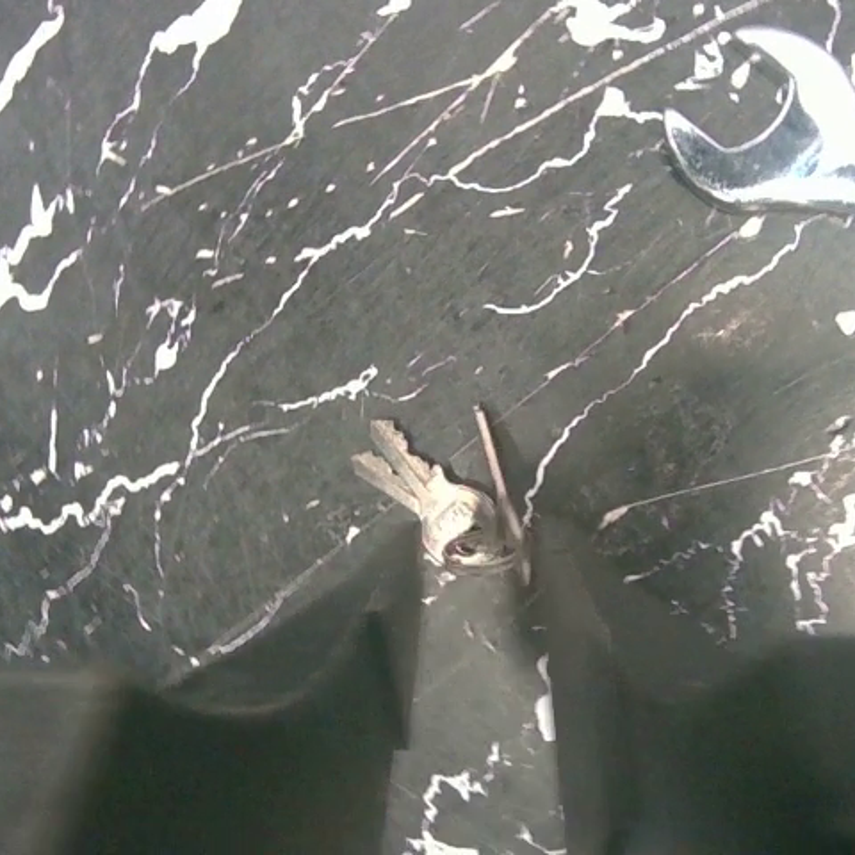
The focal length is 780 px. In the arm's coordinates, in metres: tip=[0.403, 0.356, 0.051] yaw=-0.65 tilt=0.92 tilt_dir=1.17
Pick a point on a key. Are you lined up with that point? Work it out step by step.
Key: at (451, 506)
Spot straight below the gripper: (491, 514)
Offset right in the image ≈ -0.010 m
Offset up in the image ≈ 0.001 m
Image right, in the arm's axes = (cos(yaw), sin(yaw)) = (cos(-0.65), sin(-0.65)) = (0.796, -0.605)
Image up, in the arm's axes = (-sin(yaw), cos(yaw)) = (0.605, 0.796)
Move = offset right * image right + offset up * image up = -0.010 * (0.796, -0.605) + 0.001 * (0.605, 0.796) = (-0.007, 0.007) m
Goal = tip + move = (0.403, 0.356) + (-0.007, 0.007) = (0.396, 0.363) m
Distance to move = sqrt((-0.007)^2 + 0.007^2) = 0.010 m
Lined up (within 0.02 m)? 0.010 < 0.02, so yes
